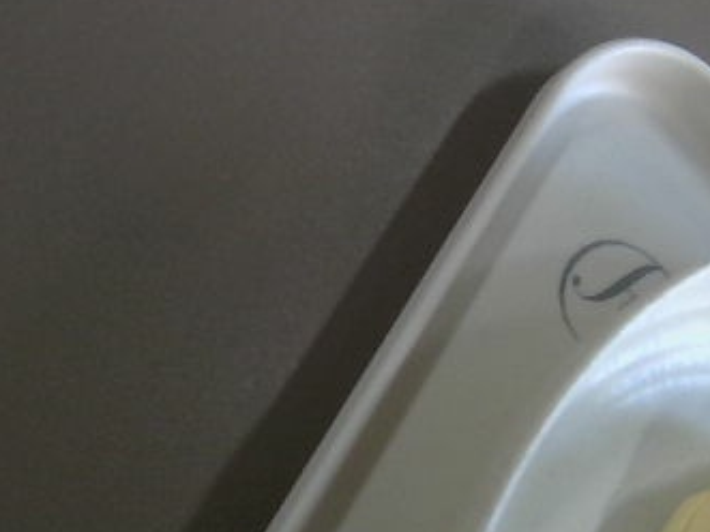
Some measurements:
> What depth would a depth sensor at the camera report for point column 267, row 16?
around 18.5 cm
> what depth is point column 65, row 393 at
around 15.5 cm
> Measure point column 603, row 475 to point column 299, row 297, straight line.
around 7.3 cm
